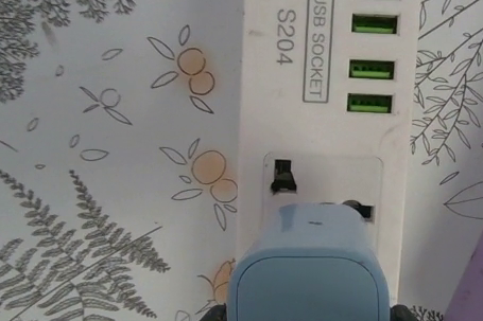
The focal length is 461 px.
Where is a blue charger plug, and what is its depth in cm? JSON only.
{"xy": [309, 298], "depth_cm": 7.6}
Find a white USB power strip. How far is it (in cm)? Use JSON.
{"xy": [334, 38], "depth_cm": 12.7}
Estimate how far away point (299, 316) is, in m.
0.077
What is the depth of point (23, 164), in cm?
16.2
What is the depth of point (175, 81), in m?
0.158
